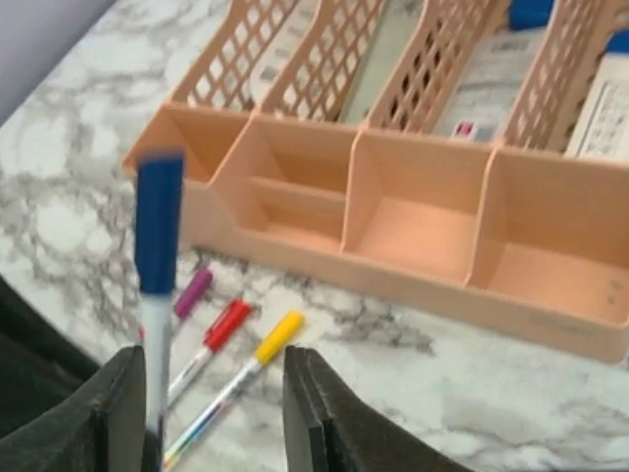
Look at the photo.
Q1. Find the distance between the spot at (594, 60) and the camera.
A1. Around 48.4 centimeters.

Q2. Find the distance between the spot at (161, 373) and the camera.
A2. Around 18.7 centimeters.

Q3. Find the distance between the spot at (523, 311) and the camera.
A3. Around 36.2 centimeters.

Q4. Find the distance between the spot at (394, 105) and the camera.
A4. Around 44.5 centimeters.

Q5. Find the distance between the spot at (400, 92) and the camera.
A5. Around 43.6 centimeters.

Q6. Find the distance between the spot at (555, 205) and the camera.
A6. Around 37.5 centimeters.

